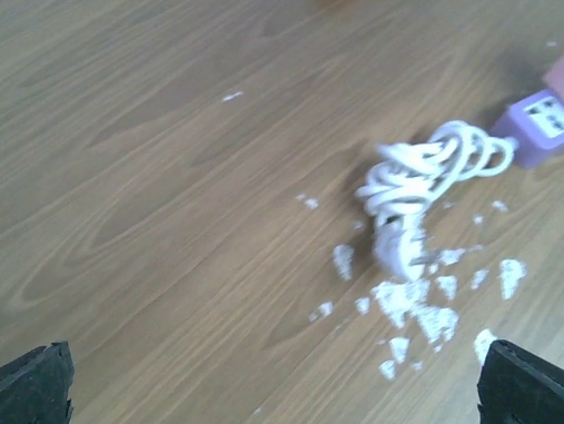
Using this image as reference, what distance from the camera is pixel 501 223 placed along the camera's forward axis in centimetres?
35.7

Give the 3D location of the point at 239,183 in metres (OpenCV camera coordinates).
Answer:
(-0.034, -0.023, 0.352)

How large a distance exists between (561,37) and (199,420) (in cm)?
49.9

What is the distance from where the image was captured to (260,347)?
29.8cm

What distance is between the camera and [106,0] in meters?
0.427

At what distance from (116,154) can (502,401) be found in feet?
1.089

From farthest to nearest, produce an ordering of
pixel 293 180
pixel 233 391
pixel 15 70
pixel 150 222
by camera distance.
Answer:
pixel 15 70 → pixel 293 180 → pixel 150 222 → pixel 233 391

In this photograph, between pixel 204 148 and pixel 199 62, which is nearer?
pixel 204 148

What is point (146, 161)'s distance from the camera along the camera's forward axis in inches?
13.89

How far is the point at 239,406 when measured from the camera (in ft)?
0.922

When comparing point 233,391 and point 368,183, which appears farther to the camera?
point 368,183

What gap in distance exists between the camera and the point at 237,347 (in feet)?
0.974

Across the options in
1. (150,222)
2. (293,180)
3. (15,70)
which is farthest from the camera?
(15,70)

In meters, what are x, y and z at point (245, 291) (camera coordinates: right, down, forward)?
(-0.027, 0.057, 0.314)

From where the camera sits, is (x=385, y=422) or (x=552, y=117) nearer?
(x=385, y=422)

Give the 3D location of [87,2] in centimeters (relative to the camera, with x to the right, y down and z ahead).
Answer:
(-19.2, -20.7, 42.4)

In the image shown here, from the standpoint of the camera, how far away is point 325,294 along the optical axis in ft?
1.045

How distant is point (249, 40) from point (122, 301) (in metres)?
0.268

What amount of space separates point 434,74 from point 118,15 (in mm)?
311

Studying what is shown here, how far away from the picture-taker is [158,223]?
1.085 ft

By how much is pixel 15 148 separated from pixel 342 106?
10.97 inches

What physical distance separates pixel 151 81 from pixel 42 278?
192 millimetres

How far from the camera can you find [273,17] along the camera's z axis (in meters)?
0.435
